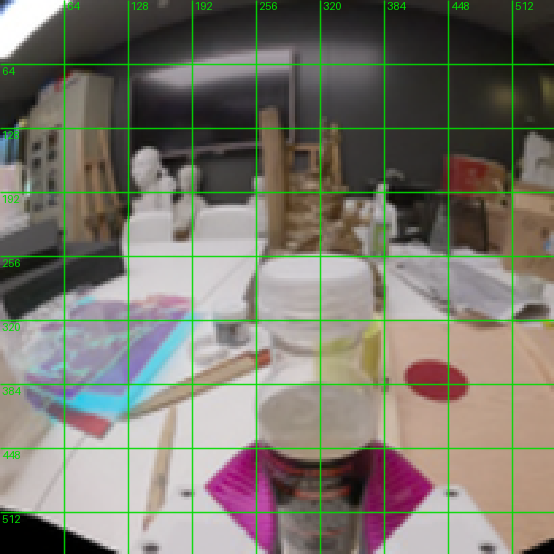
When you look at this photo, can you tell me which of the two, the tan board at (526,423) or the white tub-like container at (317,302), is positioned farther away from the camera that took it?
The tan board is the farther one.
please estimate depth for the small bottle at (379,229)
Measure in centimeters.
Estimated at 85.7 centimetres.
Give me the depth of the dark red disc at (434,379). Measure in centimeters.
About 37.8 centimetres.
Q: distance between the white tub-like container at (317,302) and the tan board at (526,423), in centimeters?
The distance is about 38.1 centimetres.
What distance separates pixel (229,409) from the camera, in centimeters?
Roughly 36.2 centimetres.
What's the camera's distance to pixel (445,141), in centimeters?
The depth is 220.9 centimetres.
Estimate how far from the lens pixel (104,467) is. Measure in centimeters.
I'd say 26.4 centimetres.
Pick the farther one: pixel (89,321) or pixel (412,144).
The farther one is pixel (412,144).
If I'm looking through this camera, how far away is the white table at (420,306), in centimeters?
Somewhere near 61.7 centimetres.
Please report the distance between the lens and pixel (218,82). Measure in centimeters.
It's roughly 226.9 centimetres from the lens.
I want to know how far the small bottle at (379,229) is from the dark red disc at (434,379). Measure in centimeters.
Somewhere around 55.7 centimetres.
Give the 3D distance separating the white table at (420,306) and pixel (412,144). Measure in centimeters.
That's roughly 216.2 centimetres.
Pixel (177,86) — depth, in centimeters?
I'd estimate 231.1 centimetres.
